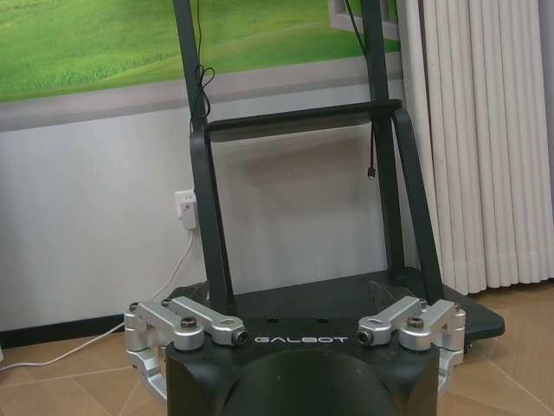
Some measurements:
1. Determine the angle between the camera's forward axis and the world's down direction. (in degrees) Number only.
82
